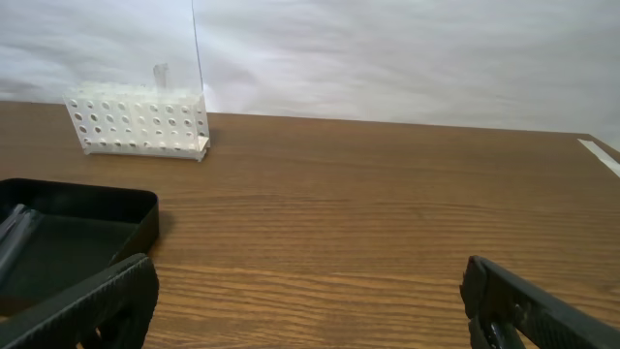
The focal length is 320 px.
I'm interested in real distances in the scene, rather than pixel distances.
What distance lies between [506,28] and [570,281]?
0.43 m

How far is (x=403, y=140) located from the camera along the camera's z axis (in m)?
0.57

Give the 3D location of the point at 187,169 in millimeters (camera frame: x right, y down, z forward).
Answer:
(-174, -12, 454)

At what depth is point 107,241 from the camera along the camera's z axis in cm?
32.9

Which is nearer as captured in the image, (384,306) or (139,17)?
(384,306)

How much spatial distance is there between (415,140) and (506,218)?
21.9 cm

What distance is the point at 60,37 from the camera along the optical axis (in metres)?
0.56

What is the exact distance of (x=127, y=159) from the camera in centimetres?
46.8

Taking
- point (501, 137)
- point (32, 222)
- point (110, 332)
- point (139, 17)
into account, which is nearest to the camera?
point (110, 332)

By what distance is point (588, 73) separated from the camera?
1.876 ft

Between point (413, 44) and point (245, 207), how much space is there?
410 millimetres

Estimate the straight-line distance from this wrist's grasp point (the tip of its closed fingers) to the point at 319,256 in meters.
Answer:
0.24

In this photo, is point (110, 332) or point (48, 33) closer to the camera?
point (110, 332)

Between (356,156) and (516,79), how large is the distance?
350mm

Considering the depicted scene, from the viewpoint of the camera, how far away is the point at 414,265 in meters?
0.33

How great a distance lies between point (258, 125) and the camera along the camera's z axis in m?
0.59

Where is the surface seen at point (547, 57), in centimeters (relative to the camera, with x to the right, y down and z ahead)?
(42.5, -21.3, 55.9)

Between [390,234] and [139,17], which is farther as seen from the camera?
[139,17]

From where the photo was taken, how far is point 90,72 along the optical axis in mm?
592

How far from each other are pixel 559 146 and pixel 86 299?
728 millimetres

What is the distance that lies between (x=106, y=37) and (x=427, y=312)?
2.151 feet

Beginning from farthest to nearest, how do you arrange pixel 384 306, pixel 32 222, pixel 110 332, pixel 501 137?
pixel 501 137, pixel 32 222, pixel 384 306, pixel 110 332

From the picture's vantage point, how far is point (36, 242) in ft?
1.06

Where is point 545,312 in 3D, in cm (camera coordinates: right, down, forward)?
(5.1, 2.9, 6.8)

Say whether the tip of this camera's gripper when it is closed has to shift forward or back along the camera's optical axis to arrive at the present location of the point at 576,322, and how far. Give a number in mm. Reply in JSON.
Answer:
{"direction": "back", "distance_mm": 35}

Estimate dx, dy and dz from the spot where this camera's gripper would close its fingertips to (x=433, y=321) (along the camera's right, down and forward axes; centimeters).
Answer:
(10.8, 9.4, 17.4)

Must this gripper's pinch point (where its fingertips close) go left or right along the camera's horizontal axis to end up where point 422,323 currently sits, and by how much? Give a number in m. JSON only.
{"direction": "right", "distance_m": 0.098}
